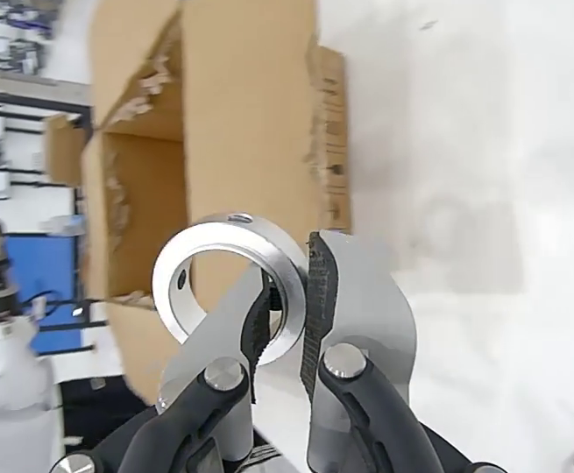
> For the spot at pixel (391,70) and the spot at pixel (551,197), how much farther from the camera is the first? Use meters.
0.106 meters
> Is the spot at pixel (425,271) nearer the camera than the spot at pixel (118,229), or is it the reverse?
the spot at pixel (425,271)
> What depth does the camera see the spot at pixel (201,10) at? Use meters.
0.294 meters
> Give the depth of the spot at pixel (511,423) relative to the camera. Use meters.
0.269 meters
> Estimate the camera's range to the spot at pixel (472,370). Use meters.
0.294 meters
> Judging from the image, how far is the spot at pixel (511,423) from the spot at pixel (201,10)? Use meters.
0.354 meters
